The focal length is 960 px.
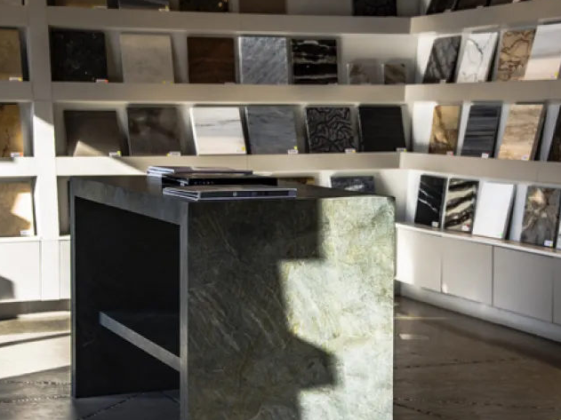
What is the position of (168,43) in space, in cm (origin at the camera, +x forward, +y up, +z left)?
(686, 119, 80)

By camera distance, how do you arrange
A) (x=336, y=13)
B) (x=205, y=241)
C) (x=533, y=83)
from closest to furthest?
(x=205, y=241) < (x=533, y=83) < (x=336, y=13)

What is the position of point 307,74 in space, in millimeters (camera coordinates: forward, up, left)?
(7198, 1013, -198)

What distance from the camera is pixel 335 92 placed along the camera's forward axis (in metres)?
7.18

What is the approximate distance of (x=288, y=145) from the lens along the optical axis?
7.12 meters

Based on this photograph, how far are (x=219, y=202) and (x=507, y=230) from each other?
12.1 ft

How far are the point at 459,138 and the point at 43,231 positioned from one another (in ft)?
9.93

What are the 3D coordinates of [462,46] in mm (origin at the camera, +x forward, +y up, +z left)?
(7052, 1190, -1326)

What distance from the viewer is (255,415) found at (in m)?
3.37

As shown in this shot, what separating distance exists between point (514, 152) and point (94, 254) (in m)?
3.12

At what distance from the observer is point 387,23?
7274mm

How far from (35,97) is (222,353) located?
3717 millimetres

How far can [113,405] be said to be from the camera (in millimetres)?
4480

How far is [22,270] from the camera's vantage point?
21.4 ft

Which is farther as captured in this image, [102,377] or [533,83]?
[533,83]

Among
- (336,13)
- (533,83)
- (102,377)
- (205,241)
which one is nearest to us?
(205,241)

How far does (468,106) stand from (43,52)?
3.01 m

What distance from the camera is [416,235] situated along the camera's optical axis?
713 cm

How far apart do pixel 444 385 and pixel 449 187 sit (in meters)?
2.39

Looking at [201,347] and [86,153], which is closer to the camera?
[201,347]

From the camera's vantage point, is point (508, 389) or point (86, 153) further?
point (86, 153)

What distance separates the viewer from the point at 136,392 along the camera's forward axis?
4.69 meters

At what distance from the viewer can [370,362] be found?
11.5ft
